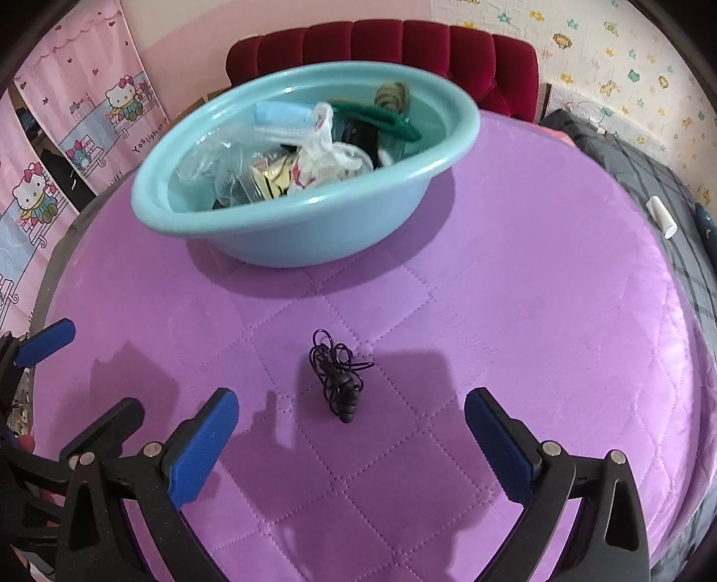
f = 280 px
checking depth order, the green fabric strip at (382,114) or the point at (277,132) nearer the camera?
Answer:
The green fabric strip at (382,114).
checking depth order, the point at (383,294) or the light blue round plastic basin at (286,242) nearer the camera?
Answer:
The light blue round plastic basin at (286,242).
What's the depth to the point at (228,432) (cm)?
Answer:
9.6 cm.
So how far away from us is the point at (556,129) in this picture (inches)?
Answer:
29.2 in.
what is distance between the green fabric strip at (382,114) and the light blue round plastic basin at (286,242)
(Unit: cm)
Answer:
11.2 cm.
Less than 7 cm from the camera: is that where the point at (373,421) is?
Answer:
Nope.
